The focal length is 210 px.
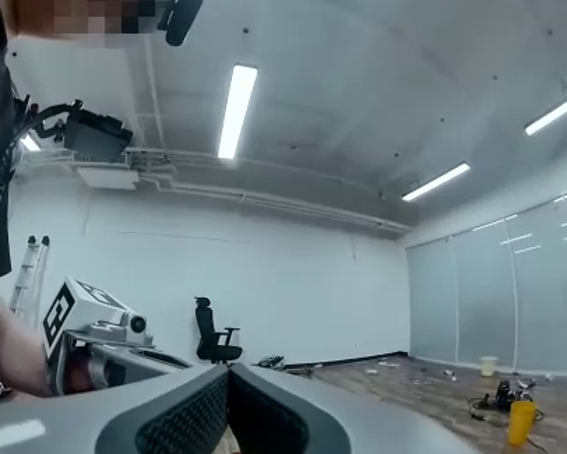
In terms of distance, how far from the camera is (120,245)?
2.71m

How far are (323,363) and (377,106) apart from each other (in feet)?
13.86

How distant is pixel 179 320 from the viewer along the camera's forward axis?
106.63 inches

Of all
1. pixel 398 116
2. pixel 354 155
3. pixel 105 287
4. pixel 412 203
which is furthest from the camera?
pixel 412 203

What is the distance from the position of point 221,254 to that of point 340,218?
232.3 cm

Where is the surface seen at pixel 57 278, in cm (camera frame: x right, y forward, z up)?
(-353.7, 208.1, -69.2)

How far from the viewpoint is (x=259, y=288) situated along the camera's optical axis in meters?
3.38

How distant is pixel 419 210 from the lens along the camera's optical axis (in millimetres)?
4605

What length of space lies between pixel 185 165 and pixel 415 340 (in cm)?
571.1

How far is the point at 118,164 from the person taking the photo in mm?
2368

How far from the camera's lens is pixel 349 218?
4.15m

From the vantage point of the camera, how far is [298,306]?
3.54 meters

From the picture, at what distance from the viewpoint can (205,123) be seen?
111.10 inches

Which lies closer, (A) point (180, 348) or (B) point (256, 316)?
(A) point (180, 348)

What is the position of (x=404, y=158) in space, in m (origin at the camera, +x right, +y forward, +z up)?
(2.287, 3.898, 1.310)

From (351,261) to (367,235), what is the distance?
2.675 ft

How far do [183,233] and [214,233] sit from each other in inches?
20.25

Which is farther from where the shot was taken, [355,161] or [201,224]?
[355,161]

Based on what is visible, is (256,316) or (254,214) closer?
(256,316)

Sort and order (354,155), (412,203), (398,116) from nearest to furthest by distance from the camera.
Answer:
(398,116), (354,155), (412,203)

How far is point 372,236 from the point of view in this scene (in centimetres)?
473.1

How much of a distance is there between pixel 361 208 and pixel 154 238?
159.63 inches

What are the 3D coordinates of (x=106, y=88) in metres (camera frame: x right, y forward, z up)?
(-1.988, 1.826, 1.826)
